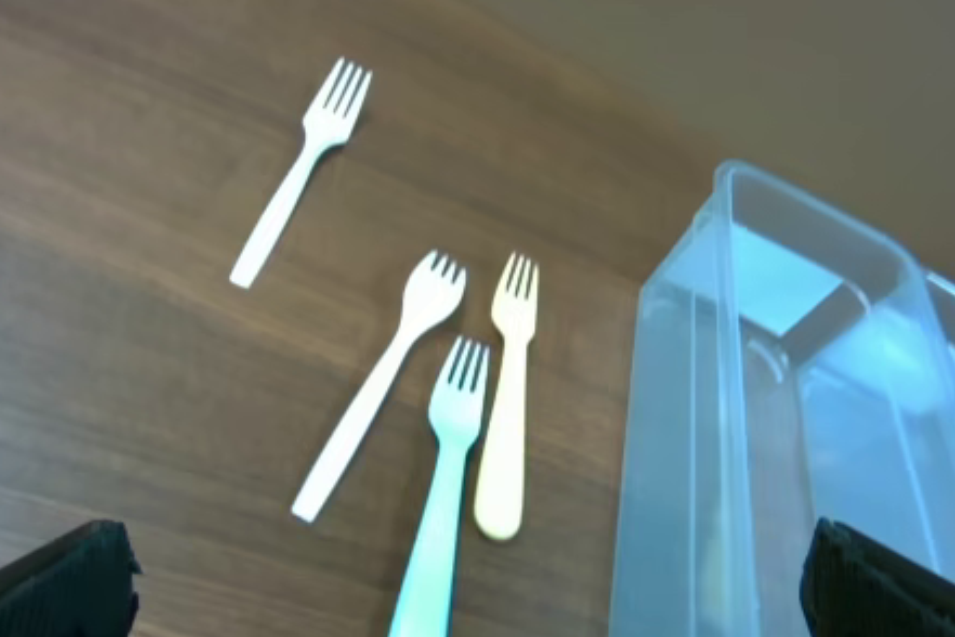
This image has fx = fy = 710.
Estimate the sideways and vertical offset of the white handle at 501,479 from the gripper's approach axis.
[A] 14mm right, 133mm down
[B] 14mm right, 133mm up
A
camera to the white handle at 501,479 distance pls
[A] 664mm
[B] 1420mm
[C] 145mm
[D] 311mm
D
